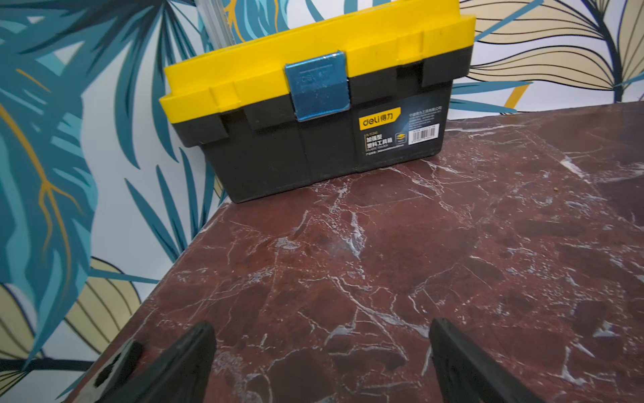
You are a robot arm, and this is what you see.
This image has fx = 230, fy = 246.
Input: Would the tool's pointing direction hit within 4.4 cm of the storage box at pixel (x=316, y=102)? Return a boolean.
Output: False
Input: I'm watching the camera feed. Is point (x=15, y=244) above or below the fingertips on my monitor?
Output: Above.
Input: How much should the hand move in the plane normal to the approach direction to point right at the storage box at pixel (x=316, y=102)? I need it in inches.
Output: 0.2 in left / 2.5 in up.
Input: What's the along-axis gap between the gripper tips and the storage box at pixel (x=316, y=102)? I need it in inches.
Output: 8.5 in.
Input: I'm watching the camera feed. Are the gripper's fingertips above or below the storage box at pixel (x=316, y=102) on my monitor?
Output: Below.
